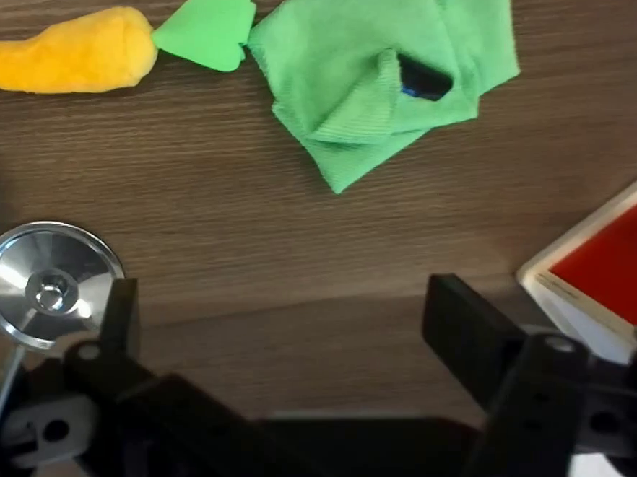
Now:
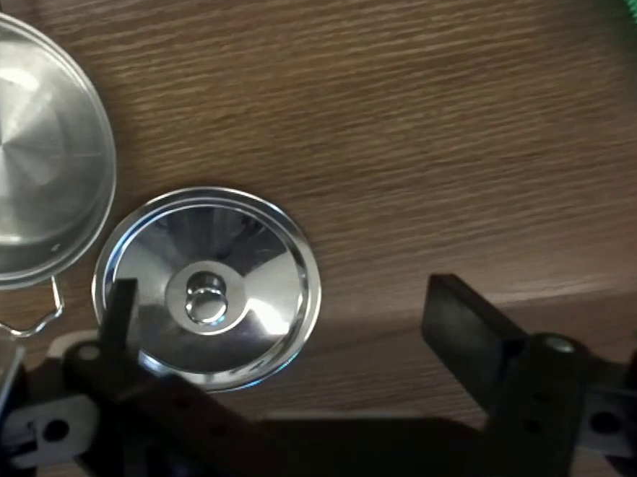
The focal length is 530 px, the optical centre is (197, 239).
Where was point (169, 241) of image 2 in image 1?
[29, 253]
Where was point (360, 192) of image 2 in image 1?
[152, 233]
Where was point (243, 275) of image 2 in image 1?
[75, 278]
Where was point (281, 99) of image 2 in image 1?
[102, 173]
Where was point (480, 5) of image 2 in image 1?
[220, 132]
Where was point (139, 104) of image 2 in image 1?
[12, 166]
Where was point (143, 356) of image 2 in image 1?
[7, 325]
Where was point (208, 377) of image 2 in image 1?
[49, 343]
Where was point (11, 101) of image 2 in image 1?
out of view
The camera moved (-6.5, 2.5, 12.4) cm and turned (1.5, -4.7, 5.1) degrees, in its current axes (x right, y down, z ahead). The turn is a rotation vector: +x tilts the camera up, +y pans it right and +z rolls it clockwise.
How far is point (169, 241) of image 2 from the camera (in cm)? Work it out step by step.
Match in image 1: (29, 253)
Lens distortion: small
Without the rotation = (29, 253) rotated by (-1.5, 4.7, -5.1) degrees = (78, 279)
Disparity in x = 78 - 169 = -91 px
Pixels from centre = 78 - 197 = -119 px
Depth = (focal length * move right - pixels from centre * move ahead) / disparity = (530 * (-6.5) - (-119) * 12.4) / (-91) = (-3445 - (-1475.6)) / (-91) = -1969.4 / (-91) = 21.6 cm
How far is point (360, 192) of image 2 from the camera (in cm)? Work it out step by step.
Match in image 1: (152, 233)
Lens distortion: small
Without the rotation = (152, 233) rotated by (-1.5, 4.7, -5.1) degrees = (196, 249)
Disparity in x = 196 - 360 = -164 px
Pixels from centre = 196 - 197 = -1 px
Depth = (focal length * move right - pixels from centre * move ahead) / disparity = (530 * (-6.5) - (-1) * 12.4) / (-164) = (-3445 - (-12.4)) / (-164) = -3432.6 / (-164) = 20.9 cm
